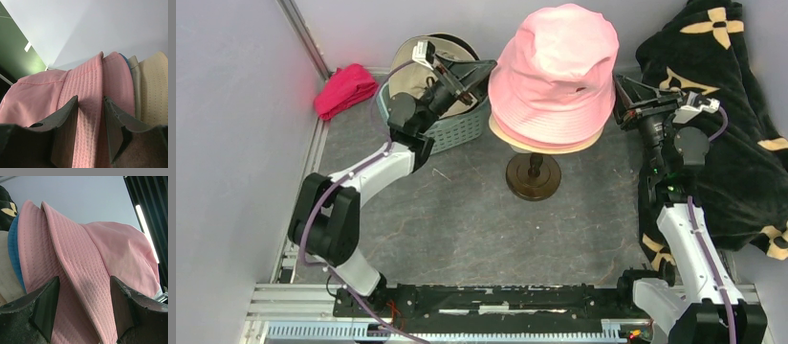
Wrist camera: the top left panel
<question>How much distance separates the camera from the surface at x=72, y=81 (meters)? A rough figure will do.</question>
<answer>0.17</answer>
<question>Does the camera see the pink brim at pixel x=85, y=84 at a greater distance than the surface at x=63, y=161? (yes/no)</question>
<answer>yes</answer>
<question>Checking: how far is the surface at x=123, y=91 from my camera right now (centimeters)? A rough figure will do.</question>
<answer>16</answer>
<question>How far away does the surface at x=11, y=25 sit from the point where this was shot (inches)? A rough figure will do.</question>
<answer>38</answer>
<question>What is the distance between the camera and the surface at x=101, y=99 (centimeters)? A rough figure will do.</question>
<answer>14</answer>
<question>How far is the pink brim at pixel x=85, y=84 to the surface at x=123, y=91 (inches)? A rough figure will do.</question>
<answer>2</answer>
